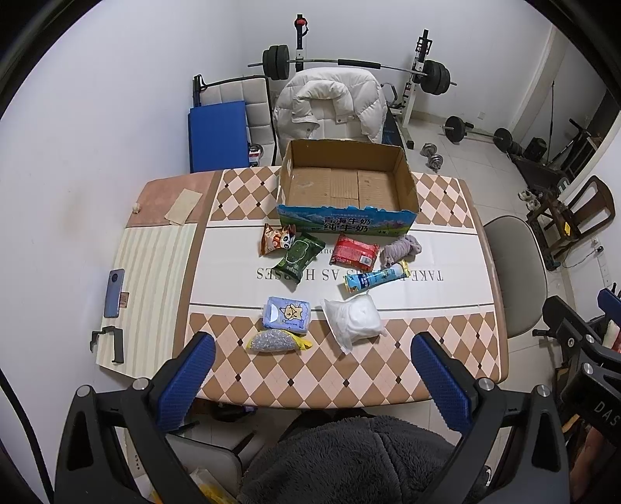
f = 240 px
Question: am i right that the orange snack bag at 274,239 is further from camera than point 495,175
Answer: Nope

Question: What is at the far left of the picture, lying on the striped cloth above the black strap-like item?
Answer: It is a mobile phone.

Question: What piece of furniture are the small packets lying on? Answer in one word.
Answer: Table

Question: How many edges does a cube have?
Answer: A cube has twelve edges.

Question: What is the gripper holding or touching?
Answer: The gripper isn't holding or touching anything.

